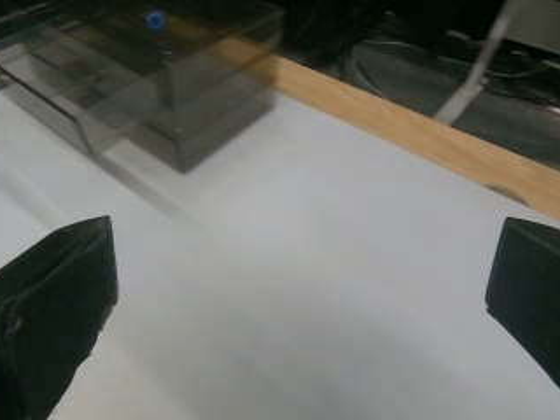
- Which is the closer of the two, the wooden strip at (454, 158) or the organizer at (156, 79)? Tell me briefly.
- The organizer is nearer.
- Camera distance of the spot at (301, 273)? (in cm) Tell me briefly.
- It's 28 centimetres away.
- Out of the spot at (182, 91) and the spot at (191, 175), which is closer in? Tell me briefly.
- The spot at (182, 91) is nearer the lens.
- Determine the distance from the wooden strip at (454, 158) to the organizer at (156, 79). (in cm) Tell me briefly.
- That's roughly 30 centimetres.
